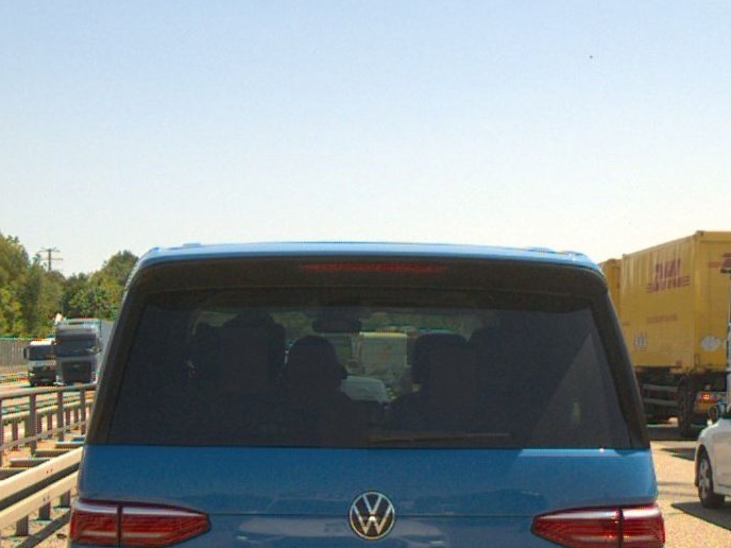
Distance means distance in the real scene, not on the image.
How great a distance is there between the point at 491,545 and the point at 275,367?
2.65ft

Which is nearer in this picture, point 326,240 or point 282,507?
point 282,507

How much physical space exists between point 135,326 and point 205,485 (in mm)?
489

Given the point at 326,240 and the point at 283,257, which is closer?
the point at 283,257

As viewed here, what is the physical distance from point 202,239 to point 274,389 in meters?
0.52

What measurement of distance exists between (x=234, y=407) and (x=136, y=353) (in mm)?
314

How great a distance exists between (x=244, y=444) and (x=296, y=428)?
0.57ft

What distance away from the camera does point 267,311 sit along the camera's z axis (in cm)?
486

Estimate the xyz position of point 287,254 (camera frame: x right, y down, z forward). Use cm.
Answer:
(-22, -5, 482)

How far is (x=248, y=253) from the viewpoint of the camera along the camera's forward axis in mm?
4808

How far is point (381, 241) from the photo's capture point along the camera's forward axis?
563 centimetres

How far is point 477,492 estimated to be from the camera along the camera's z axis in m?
4.81

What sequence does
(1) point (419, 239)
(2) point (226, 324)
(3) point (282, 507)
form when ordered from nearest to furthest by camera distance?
(3) point (282, 507), (1) point (419, 239), (2) point (226, 324)

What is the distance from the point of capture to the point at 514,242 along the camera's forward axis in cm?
548

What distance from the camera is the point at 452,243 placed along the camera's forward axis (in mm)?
5120

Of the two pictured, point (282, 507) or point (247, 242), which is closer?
point (282, 507)

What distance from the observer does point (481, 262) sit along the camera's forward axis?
4.86m

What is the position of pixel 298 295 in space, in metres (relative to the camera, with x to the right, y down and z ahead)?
(-0.19, 0.06, 4.89)

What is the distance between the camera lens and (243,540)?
15.6ft

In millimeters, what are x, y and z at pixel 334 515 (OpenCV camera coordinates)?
(-87, 642, 4765)

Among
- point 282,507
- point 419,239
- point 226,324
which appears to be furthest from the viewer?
point 226,324

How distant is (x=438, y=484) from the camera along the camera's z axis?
15.8 ft

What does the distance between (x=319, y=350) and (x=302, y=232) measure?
40cm
